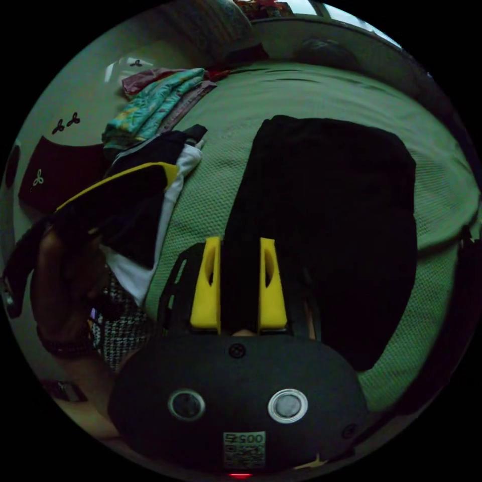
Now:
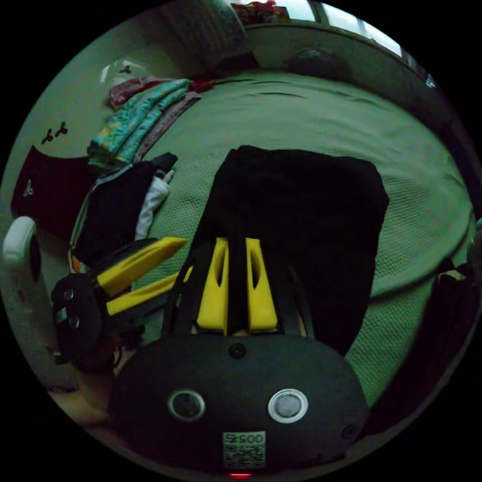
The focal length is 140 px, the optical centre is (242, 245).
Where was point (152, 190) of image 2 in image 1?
[184, 155]
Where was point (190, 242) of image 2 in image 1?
[232, 200]
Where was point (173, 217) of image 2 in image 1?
[209, 179]
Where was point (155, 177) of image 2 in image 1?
[186, 145]
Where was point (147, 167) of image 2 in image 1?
[177, 134]
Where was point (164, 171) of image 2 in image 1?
[195, 140]
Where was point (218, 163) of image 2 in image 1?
[253, 131]
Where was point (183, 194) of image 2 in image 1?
[218, 158]
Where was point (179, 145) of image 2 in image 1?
[205, 121]
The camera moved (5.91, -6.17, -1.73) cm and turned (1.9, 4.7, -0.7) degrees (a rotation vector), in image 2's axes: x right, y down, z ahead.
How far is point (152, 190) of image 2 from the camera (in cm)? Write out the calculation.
Match in image 1: (184, 155)
Lens distortion: too large to triangulate
Depth ≈ 26.1 cm
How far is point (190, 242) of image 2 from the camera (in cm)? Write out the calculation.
Match in image 1: (232, 200)
Lens distortion: small
Corrected for the turn = (232, 200) rotated by (-1.9, -4.7, 0.7) degrees = (221, 205)
Disparity in y = 205 − 242 = -37 px
Pixels from centre = 205 − 245 = -40 px
Depth = (focal length × move down − pixels from centre × move ahead) / disparity = (140 × (-6.17) − (-40) × (-1.73)) / (-37) = (-863.8 − 69.2) / (-37) = -933 / (-37) = 25.2 cm
